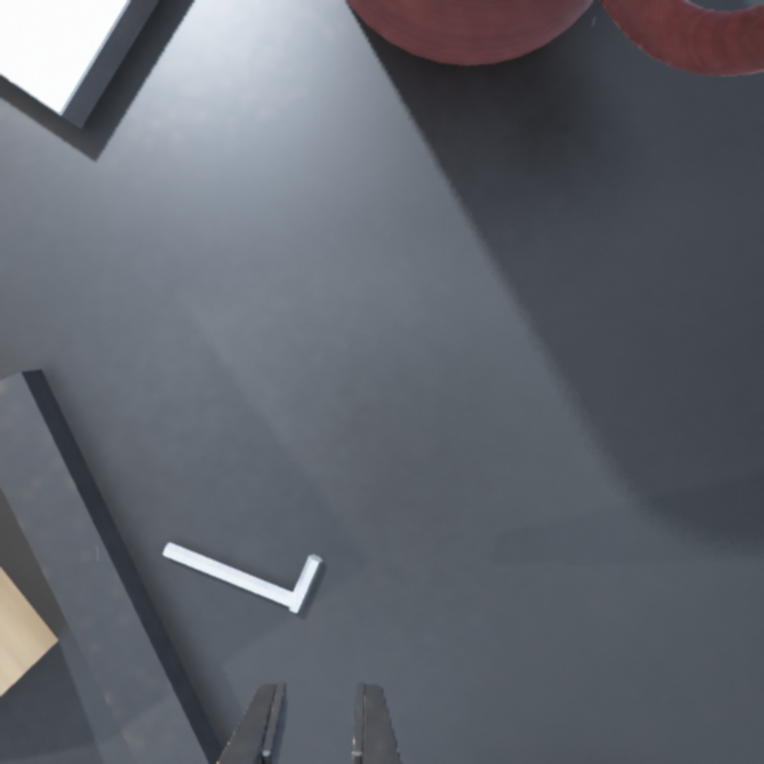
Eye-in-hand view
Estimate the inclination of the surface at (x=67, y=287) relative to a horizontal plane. 0°.
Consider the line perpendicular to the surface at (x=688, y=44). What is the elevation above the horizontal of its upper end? 20°.
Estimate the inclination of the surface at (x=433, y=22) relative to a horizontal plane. 90°.
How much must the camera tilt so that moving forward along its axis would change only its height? 5°.
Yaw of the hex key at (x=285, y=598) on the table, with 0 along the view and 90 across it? 64°.
